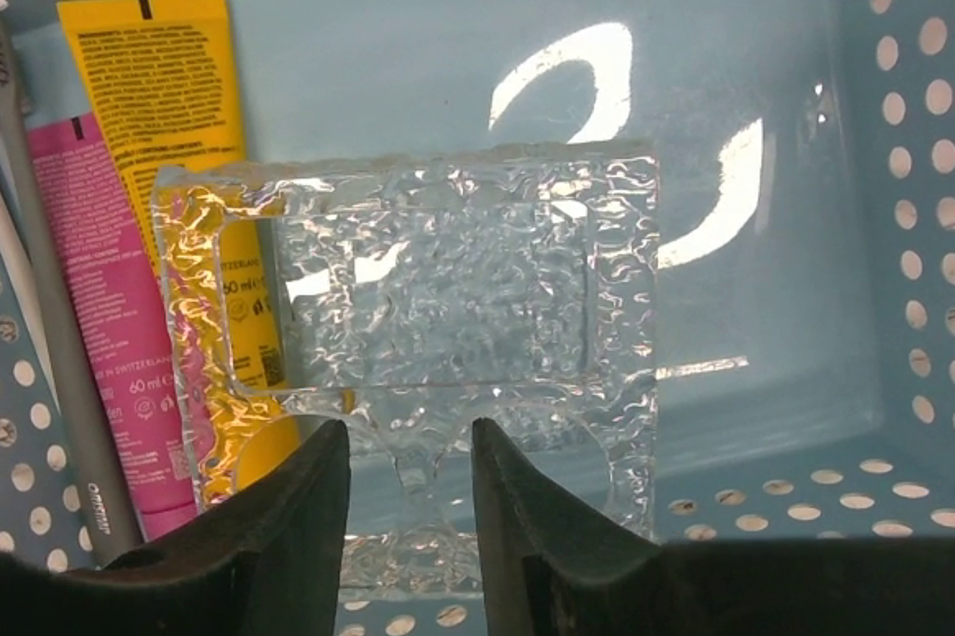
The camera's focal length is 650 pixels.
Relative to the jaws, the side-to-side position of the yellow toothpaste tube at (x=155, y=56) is 0.075 meters to the left.
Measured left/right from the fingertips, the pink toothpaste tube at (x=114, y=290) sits 0.093 meters to the left.
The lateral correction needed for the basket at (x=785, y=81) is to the right.
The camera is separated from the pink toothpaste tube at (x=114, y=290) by 0.198 meters.
